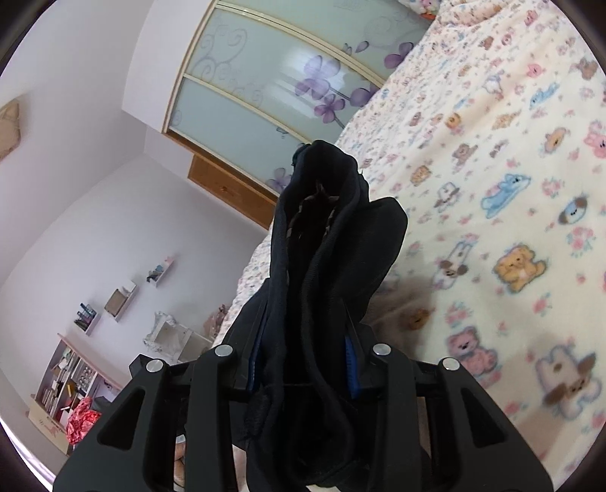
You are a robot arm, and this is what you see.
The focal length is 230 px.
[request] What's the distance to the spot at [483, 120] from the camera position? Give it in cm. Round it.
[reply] 18 cm
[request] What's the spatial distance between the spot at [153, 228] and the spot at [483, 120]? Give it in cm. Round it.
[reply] 330 cm
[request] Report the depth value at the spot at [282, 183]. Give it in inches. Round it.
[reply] 95 in
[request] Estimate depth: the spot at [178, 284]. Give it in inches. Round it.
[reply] 98 in
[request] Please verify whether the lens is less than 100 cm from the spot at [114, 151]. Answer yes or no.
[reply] no
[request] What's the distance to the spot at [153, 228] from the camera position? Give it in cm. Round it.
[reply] 264 cm
